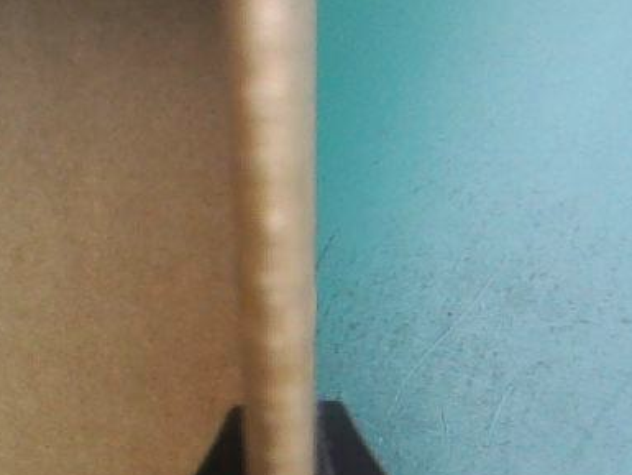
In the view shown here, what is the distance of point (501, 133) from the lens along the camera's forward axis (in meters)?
0.479

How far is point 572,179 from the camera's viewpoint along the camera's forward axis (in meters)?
0.460

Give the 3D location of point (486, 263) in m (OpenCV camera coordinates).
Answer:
(0.092, 0.014, 0.445)

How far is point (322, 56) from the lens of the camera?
1.713ft

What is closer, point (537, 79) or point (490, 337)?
point (490, 337)

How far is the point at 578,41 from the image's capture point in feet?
1.635

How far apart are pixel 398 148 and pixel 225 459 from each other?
1.307 ft

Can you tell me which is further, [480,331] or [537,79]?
[537,79]

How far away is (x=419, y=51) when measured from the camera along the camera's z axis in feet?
1.682

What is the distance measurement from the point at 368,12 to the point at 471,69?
8.1 cm

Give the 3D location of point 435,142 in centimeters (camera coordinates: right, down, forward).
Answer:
(7.0, -5.6, 48.3)

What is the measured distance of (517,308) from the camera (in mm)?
432

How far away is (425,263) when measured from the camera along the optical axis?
0.451 metres

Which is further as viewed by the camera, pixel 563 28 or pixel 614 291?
pixel 563 28

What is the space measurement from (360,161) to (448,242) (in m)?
0.074

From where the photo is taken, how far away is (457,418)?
41.1cm

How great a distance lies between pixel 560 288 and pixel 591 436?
0.077 metres
